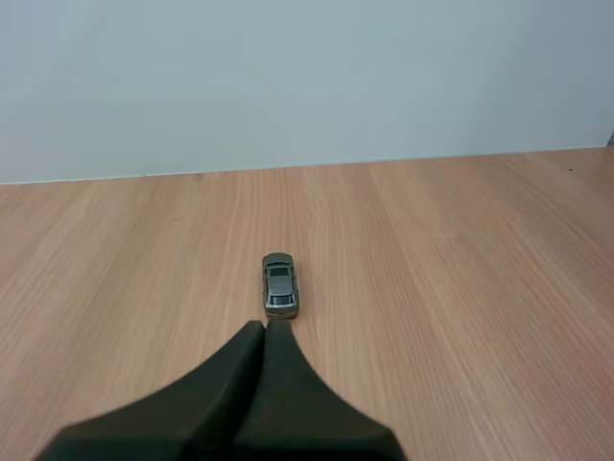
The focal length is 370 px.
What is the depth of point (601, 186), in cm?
41.1
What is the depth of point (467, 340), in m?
0.257
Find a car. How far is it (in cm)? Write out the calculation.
Position in the image: (280, 290)
Opposite edges: (262, 286), (296, 285)
Size in pixels = √((296 − 262)² + (286 − 285)²) = 34 px
Actual size ≈ 2.5 cm
Depth = focal length × actual size ÷ size in pixels = 370 × 2.5 ÷ 34 = 27.2 cm
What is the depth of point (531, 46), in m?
0.415
